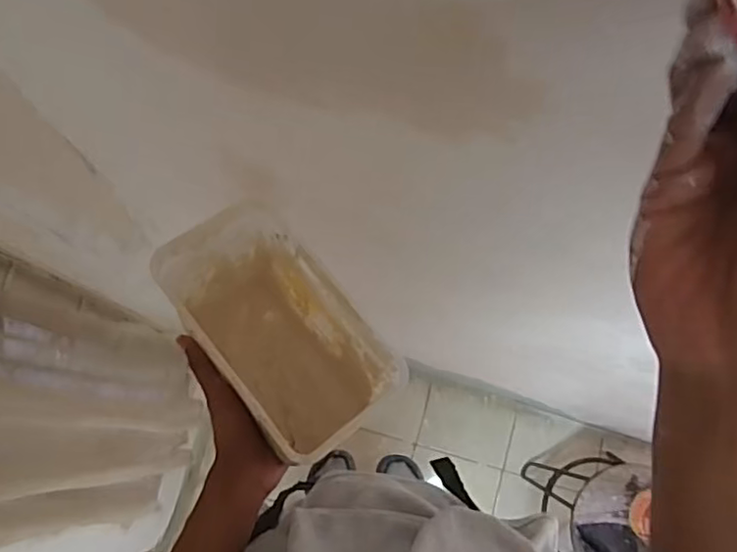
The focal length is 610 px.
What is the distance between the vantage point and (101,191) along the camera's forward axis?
94.3 cm

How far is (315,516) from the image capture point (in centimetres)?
48.7

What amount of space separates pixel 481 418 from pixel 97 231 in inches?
57.12

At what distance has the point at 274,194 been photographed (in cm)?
71.8

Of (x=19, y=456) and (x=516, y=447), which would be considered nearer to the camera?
(x=19, y=456)

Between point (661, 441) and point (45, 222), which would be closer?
point (661, 441)

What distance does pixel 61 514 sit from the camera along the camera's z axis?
41.41 inches

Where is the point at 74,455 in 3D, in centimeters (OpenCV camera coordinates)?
(-49.4, 30.2, 103.4)

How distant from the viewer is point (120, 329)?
3.769ft

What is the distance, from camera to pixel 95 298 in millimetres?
1035

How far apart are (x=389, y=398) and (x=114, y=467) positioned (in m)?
1.016

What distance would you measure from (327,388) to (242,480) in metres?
0.110

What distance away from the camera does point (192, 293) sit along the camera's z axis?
0.544m

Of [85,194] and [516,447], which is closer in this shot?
[85,194]

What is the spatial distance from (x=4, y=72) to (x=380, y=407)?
1.545 m

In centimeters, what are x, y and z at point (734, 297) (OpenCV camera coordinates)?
(14.0, 0.8, 23.5)

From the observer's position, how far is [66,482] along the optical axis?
1022mm

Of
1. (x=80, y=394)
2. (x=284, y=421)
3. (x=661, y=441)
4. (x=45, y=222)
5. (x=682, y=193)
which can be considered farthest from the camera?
(x=80, y=394)

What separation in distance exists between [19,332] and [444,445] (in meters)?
1.447

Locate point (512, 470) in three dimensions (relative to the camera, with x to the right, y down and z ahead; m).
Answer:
(0.467, 0.633, 2.000)

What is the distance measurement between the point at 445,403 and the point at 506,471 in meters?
0.289

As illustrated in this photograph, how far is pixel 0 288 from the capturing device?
30.98 inches

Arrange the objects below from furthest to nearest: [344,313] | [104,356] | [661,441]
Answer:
[104,356] > [344,313] > [661,441]
